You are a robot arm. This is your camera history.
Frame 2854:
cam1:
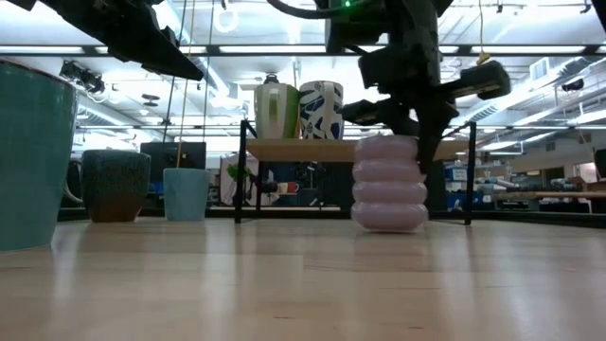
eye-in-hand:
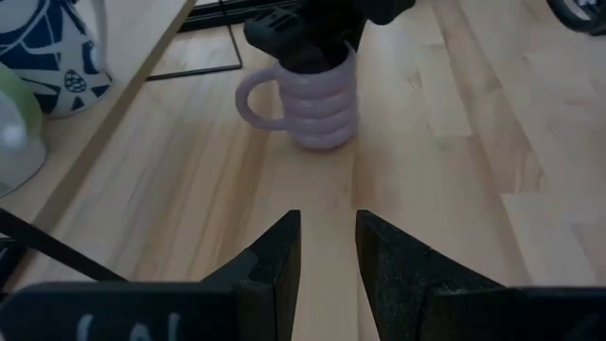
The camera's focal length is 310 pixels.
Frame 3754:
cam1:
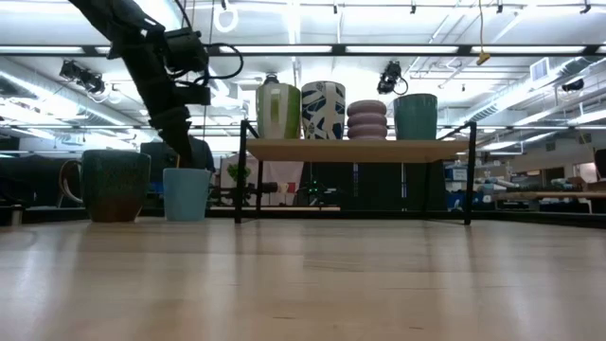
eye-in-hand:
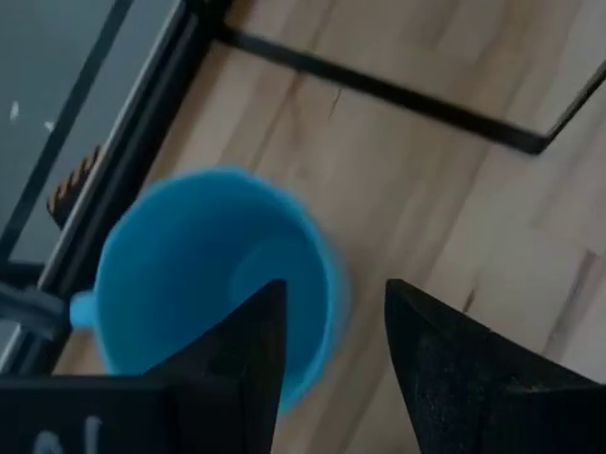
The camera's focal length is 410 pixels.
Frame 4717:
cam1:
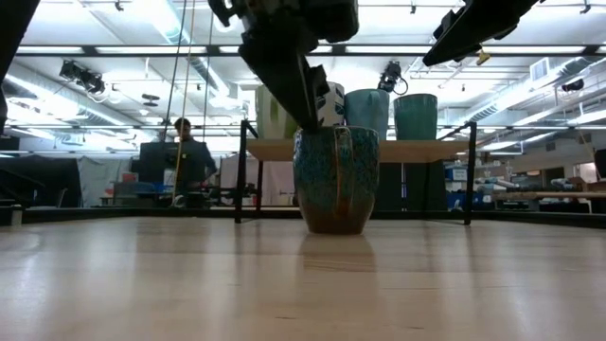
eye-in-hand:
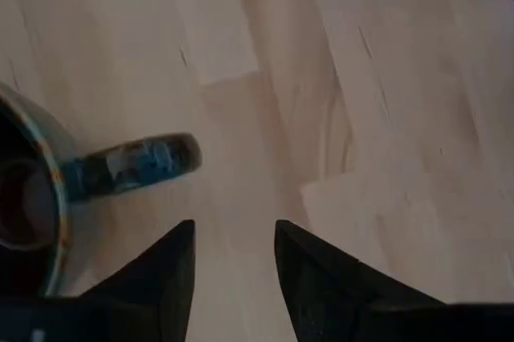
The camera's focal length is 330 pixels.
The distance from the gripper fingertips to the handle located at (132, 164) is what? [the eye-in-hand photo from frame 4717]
My estimate: 4.2 cm.

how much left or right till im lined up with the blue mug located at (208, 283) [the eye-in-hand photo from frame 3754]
Just about 5.4 cm left.

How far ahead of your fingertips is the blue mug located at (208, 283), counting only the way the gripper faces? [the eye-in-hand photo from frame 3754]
That'd be 7.0 cm.

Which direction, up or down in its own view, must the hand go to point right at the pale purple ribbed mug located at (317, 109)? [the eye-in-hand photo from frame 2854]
Should be up.

